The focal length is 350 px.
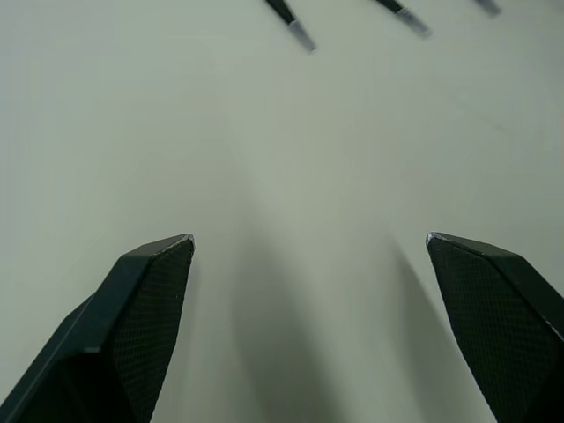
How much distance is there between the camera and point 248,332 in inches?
4.05

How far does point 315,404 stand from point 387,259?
49 millimetres

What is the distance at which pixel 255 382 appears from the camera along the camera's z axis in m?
0.096

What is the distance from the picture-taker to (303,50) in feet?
0.543

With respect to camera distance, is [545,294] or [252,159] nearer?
[545,294]

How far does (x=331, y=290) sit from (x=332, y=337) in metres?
0.014

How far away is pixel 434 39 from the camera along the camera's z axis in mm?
179

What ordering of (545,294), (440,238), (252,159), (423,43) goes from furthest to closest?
1. (423,43)
2. (252,159)
3. (440,238)
4. (545,294)

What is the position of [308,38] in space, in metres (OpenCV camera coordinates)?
(0.013, -0.085, 0.172)

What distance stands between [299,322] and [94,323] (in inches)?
2.44

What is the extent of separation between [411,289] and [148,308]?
7.9cm

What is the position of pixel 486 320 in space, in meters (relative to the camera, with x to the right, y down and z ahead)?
(0.043, 0.023, 0.072)

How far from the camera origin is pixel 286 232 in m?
0.119

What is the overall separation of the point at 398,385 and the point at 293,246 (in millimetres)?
51

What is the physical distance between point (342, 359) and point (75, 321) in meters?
0.072

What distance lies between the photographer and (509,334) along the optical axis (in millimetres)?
65

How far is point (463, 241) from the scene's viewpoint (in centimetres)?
8.9

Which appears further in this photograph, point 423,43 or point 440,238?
point 423,43

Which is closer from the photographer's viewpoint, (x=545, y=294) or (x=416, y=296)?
(x=545, y=294)

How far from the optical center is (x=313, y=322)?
0.346 ft

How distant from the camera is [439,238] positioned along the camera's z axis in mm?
95

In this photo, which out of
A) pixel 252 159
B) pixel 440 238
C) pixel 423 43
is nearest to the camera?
pixel 440 238

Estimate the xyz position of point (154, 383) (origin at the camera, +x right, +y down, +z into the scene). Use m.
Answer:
(-0.027, 0.036, 0.073)
